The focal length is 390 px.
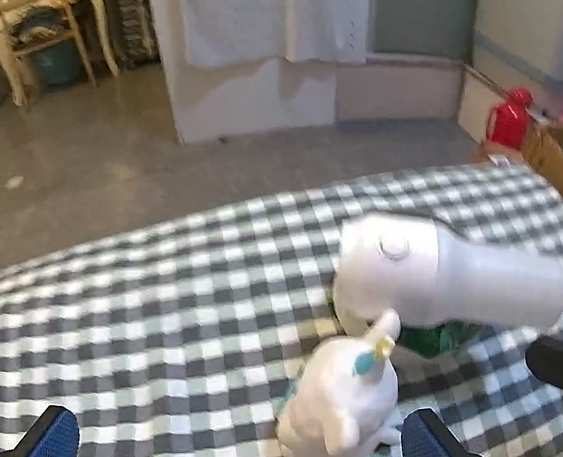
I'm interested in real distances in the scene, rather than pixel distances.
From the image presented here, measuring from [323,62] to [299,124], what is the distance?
0.871 feet

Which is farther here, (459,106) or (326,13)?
(459,106)

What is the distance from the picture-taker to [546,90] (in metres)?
1.052

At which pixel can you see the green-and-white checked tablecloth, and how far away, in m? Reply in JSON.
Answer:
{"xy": [126, 346], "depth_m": 0.189}

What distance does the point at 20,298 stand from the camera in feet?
0.677

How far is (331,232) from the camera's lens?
238 millimetres

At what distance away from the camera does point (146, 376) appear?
0.178 metres

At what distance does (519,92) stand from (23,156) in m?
1.998

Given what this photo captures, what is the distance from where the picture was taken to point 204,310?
0.668ft

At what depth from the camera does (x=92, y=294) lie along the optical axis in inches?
8.22

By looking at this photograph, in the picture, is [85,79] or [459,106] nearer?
[459,106]

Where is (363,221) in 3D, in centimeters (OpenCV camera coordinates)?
(3.2, -0.3, 15.0)

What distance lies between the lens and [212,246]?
0.233 meters

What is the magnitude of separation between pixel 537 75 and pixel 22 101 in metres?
2.691

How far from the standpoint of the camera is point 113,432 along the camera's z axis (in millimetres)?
158

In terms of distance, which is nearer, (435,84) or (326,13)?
(326,13)

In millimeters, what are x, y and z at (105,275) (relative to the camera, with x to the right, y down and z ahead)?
(-105, 26, 219)

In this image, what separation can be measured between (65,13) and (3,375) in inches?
90.23
